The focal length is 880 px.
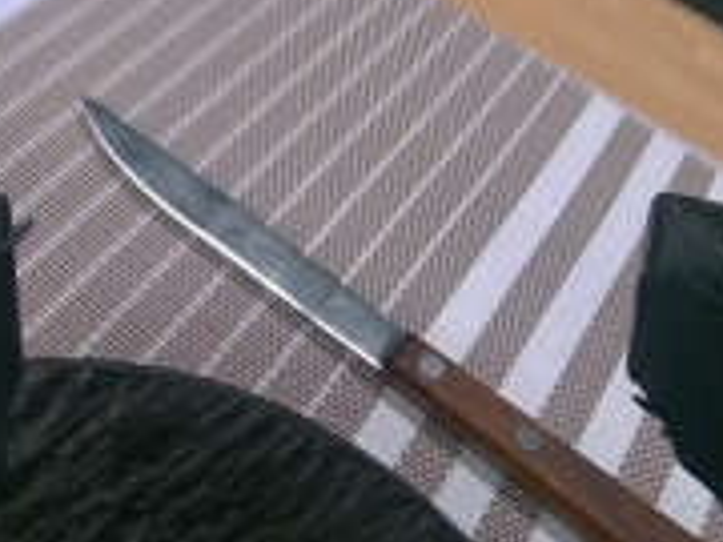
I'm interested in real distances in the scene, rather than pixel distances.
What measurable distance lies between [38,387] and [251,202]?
0.280 feet

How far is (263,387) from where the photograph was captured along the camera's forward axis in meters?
0.21

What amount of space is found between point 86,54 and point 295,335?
10.5 cm

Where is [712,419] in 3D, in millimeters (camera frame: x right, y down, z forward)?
(32, 14, 87)

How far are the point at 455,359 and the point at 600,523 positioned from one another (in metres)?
0.05

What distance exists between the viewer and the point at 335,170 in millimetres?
251

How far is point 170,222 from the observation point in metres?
0.23

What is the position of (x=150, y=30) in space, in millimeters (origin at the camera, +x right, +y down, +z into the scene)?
(-65, -74, 257)

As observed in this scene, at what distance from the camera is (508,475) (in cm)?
21.7

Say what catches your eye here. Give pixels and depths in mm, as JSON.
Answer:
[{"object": "knife", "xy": [415, 367], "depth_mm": 216}]

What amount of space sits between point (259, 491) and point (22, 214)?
0.10 metres

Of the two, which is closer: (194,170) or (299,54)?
(194,170)

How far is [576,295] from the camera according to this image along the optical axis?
25.5 centimetres

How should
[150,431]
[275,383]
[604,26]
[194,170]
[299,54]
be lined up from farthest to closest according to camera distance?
[604,26]
[299,54]
[194,170]
[275,383]
[150,431]

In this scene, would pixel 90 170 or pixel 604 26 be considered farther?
pixel 604 26

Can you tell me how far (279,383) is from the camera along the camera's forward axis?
0.21 m

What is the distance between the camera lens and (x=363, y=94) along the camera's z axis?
0.27 meters

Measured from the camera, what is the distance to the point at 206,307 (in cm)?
21.8
